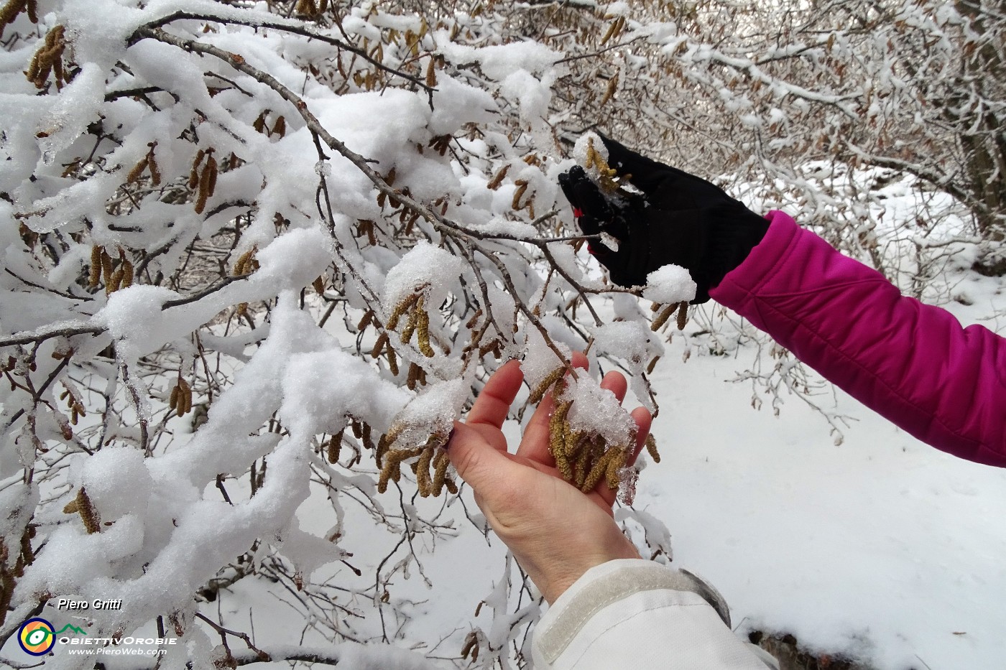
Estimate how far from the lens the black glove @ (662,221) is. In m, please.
0.480 m.

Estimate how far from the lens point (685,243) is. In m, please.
0.468 m.

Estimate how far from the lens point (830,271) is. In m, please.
0.459 m.

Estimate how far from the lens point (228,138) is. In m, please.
0.381 m.

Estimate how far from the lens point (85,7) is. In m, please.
0.320 m.

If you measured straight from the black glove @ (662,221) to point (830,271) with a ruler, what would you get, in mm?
130 mm.

